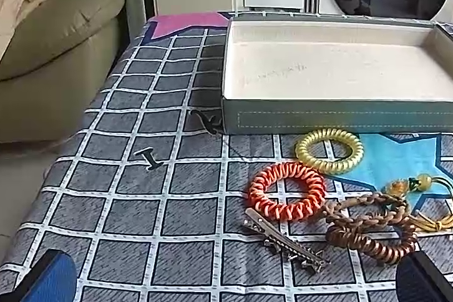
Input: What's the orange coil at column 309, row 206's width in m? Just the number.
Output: 0.055
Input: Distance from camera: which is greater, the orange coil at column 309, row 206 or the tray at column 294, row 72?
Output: tray
